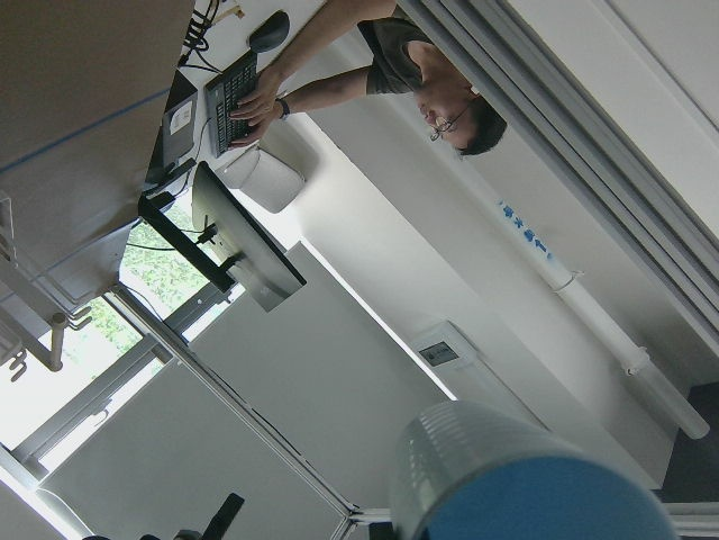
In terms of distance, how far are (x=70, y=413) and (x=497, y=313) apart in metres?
2.024

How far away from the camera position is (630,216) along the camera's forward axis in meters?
0.464

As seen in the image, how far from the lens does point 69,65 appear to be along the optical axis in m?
0.543

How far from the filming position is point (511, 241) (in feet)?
8.358

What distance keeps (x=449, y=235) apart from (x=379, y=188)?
406 millimetres

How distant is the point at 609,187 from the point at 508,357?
225.6 centimetres

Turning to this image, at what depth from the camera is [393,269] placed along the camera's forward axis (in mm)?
2683

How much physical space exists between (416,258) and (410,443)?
7.694 feet

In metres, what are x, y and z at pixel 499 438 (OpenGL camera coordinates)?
(0.044, -0.052, -0.166)

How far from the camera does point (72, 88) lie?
577mm

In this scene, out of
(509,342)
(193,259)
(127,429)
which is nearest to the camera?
(193,259)

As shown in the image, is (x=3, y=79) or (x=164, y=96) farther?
(x=164, y=96)

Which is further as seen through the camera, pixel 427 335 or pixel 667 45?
pixel 427 335

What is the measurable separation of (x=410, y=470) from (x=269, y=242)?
0.882m

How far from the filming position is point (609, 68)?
2185 mm

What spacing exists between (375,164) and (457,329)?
3.068 feet

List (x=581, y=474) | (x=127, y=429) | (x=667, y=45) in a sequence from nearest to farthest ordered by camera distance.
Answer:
(x=581, y=474) < (x=667, y=45) < (x=127, y=429)

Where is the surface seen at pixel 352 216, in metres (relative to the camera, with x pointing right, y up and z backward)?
(-0.040, 0.282, -2.614)

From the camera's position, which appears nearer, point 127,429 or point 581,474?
point 581,474

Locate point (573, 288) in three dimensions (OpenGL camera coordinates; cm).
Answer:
(103.4, -7.6, -253.3)

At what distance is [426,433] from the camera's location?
193 millimetres

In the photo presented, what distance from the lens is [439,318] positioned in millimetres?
2718

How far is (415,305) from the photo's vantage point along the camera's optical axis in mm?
2771
